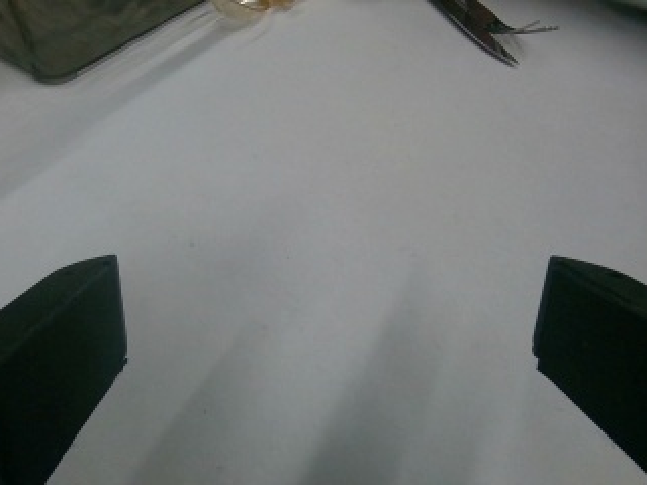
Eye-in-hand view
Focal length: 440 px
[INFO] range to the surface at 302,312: 15 cm
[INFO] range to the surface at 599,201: 21 cm
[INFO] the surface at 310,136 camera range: 20 cm
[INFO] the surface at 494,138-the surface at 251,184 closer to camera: the surface at 251,184
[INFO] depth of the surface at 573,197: 21 cm
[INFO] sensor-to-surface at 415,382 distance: 14 cm
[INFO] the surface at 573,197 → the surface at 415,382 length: 13 cm
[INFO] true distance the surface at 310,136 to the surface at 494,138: 9 cm
